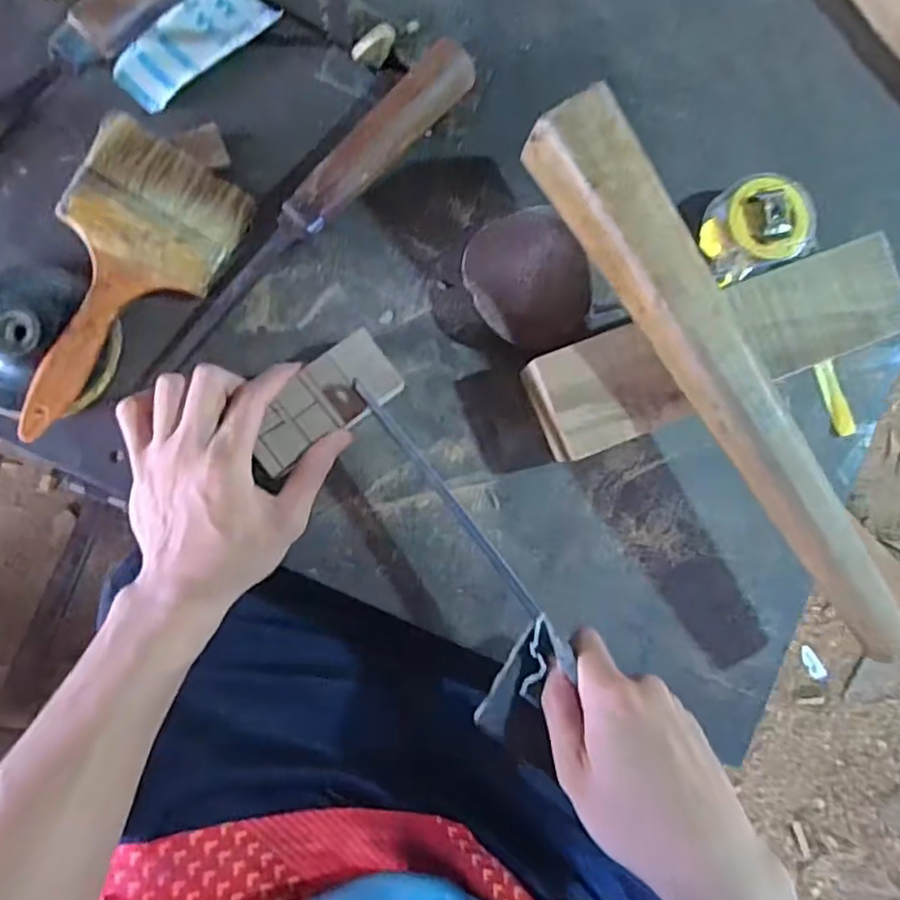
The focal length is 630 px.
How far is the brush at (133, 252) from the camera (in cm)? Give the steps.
Opposite edges: (196, 160), (21, 442)
Actual span across the view ≈ 19.5 cm
Apparent span = √((196 - 21)² + (442 - 160)²) = 332 px
Depth = focal length · actual span / apparent span = 630 · 19.5 / 332 = 37.0 cm
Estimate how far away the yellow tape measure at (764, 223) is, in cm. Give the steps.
Opposite edges: (698, 247), (812, 201)
Actual span across the view ≈ 8.1 cm
Apparent span = √((812 - 698)² + (247 - 201)²) = 123 px
Depth = focal length · actual span / apparent span = 630 · 8.1 / 123 = 41.5 cm
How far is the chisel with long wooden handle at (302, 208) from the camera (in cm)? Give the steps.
Opposite edges: (141, 378), (468, 52)
Actual span across the view ≈ 28.5 cm
Apparent span = √((468 - 141)² + (378 - 52)²) = 462 px
Depth = focal length · actual span / apparent span = 630 · 28.5 / 462 = 38.9 cm
